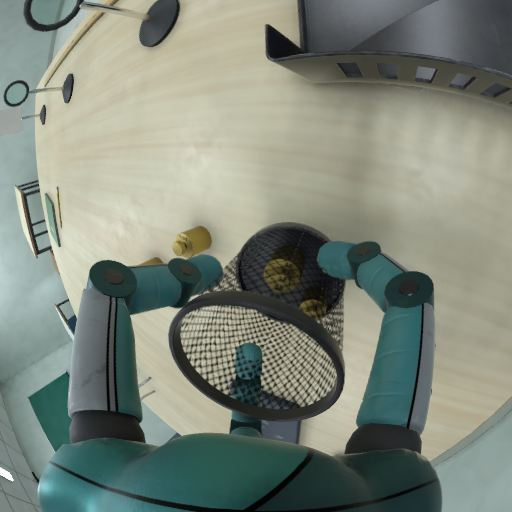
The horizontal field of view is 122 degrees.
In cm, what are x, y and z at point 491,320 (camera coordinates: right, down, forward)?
(21.0, 5.8, 13.6)

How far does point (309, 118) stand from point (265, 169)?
6.2 centimetres

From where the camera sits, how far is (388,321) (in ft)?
0.220

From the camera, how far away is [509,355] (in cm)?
12.7

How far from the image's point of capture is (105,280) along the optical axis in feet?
0.229

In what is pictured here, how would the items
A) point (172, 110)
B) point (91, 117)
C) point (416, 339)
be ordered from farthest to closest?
point (91, 117), point (172, 110), point (416, 339)

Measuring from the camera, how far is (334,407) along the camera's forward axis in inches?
10.78

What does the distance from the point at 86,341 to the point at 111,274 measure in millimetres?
28

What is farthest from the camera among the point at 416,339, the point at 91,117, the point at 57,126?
the point at 57,126

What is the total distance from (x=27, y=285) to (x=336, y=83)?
19.703 ft

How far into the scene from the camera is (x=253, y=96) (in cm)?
18.7

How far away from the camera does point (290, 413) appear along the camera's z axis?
106 mm

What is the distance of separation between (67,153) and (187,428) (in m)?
1.002

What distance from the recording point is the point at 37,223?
10.359ft

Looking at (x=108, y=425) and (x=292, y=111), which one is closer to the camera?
(x=108, y=425)

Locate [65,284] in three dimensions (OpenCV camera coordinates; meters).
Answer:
(-1.063, 0.159, 1.045)

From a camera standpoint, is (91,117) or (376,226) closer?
(376,226)

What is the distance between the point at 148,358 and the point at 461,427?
70.6cm

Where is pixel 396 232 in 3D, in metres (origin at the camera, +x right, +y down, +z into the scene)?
(0.111, -0.019, 0.168)

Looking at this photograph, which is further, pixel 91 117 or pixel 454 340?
pixel 91 117

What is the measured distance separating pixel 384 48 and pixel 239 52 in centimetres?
13.4

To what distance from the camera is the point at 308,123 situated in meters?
0.174

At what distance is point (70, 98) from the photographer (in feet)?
1.271
